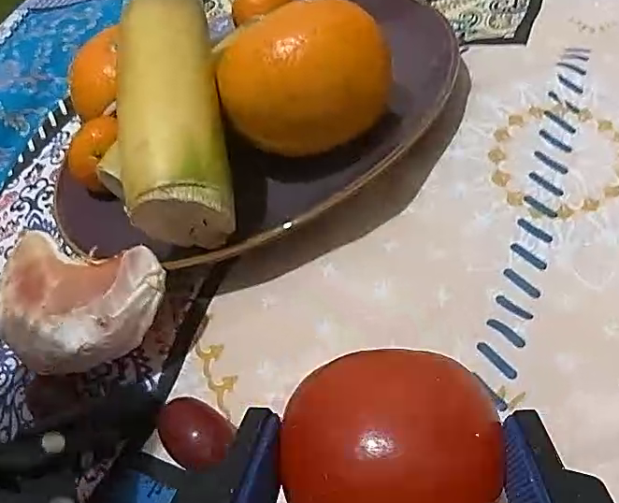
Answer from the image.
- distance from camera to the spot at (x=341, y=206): 0.205 meters
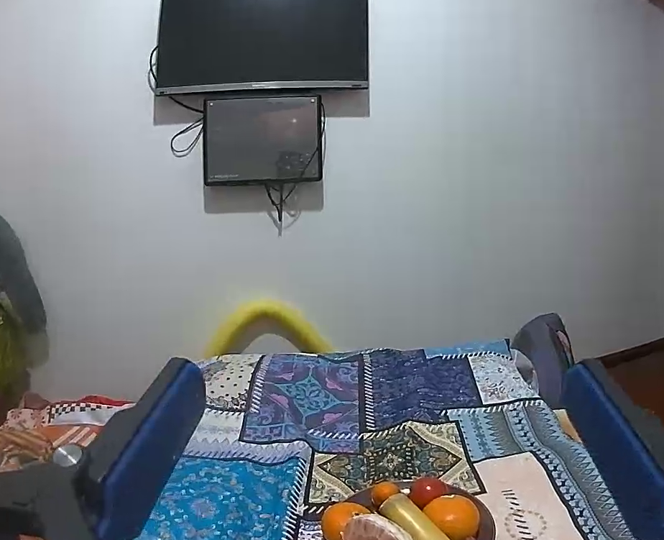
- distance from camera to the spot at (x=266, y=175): 1.386 meters
